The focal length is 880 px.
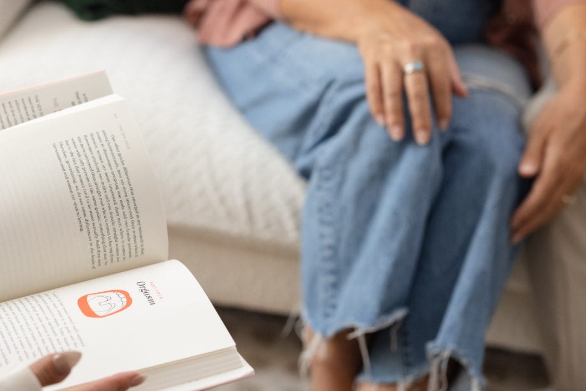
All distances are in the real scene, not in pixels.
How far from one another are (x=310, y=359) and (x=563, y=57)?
1.78 ft

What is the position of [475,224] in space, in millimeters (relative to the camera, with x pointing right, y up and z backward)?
(221, -36, -1097)

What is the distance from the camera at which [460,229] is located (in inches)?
43.0

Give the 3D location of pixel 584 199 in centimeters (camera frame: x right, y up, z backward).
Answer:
(38, -1, -120)

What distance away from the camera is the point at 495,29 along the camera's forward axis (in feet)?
4.72

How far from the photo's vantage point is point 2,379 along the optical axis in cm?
54

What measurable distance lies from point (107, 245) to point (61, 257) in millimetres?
39

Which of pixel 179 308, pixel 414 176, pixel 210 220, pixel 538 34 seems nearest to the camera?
pixel 179 308

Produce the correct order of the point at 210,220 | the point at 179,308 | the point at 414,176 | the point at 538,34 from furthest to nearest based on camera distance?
1. the point at 538,34
2. the point at 210,220
3. the point at 414,176
4. the point at 179,308

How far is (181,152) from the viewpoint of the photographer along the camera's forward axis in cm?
123

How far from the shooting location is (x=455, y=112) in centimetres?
115

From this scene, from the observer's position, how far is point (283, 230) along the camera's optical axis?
123 cm

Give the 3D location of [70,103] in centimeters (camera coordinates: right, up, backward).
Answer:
(-21, 8, -81)

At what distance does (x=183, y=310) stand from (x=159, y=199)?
0.10m

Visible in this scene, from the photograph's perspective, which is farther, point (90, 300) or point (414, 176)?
point (414, 176)

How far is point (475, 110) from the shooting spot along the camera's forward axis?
3.82ft

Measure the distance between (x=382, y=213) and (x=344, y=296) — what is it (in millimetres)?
110

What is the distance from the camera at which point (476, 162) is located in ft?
3.62

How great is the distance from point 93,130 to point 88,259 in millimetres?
110

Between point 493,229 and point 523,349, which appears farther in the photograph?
point 523,349

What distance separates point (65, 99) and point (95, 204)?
0.15 m

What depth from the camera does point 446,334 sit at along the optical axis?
1.04 metres

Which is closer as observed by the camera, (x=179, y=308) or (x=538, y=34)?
(x=179, y=308)
